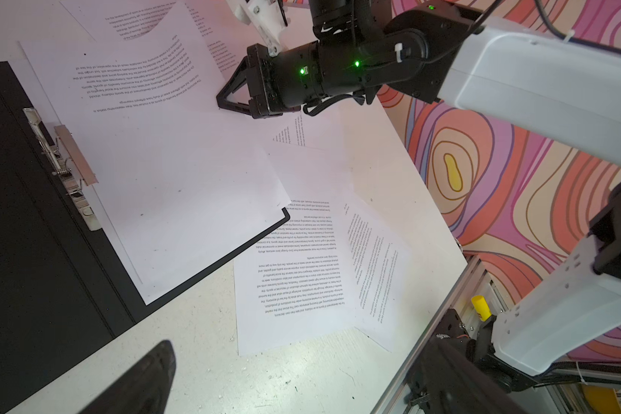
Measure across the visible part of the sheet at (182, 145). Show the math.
Actual size ≈ 31.7 cm
Edges: (134, 40), (231, 250)
Size in the image = √((231 - 134)² + (250 - 40)²) = 231 px
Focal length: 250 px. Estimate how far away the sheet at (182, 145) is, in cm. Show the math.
Distance = focal length × actual size / size in the image = 250 × 31.7 / 231 = 34.3 cm
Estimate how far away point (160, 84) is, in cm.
36.1
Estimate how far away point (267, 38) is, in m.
0.30
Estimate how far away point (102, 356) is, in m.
0.24
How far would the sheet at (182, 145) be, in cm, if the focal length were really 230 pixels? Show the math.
Distance = focal length × actual size / size in the image = 230 × 31.7 / 231 = 31.6 cm
